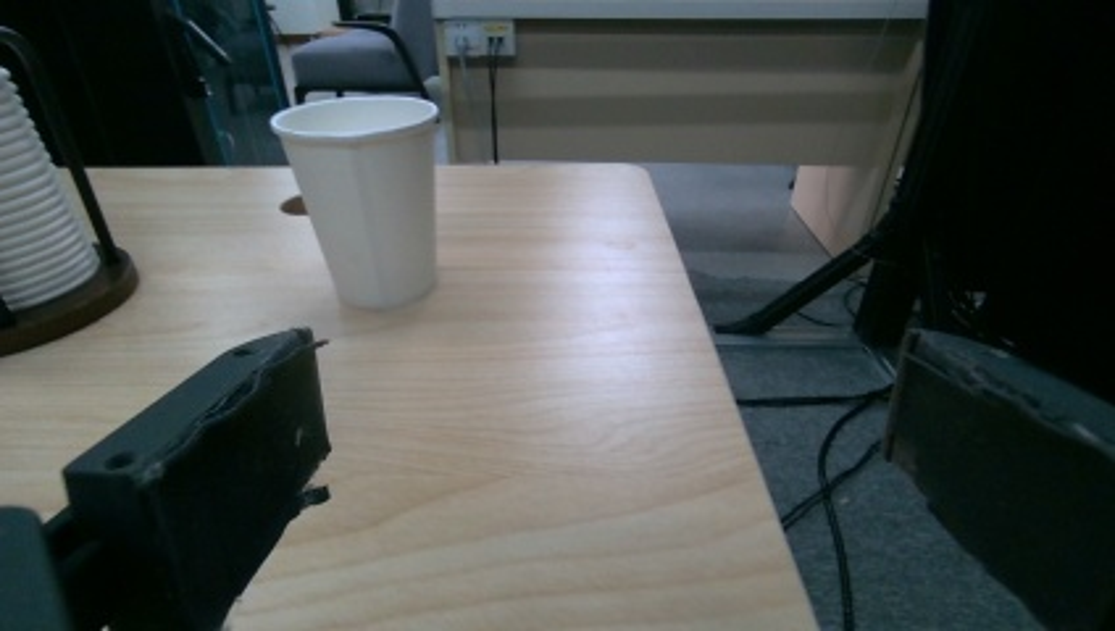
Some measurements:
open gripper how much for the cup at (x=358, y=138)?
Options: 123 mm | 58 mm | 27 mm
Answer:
58 mm
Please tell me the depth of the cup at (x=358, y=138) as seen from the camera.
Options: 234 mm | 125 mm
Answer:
234 mm
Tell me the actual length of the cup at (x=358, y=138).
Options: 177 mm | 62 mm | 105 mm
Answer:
105 mm
